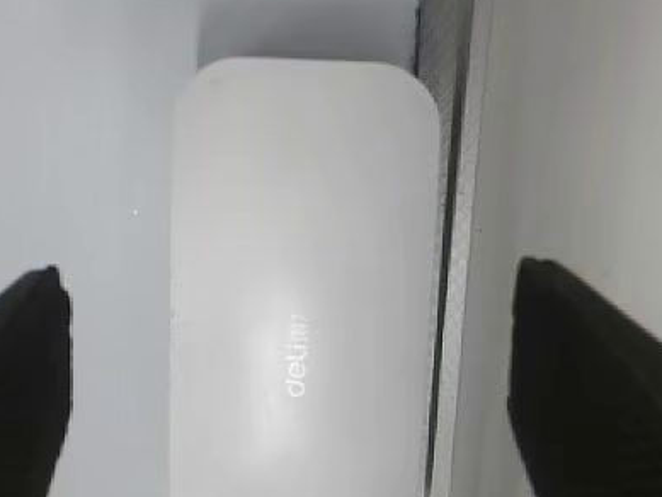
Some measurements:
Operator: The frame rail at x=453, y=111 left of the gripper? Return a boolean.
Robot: False
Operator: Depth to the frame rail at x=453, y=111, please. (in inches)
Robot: 8.9
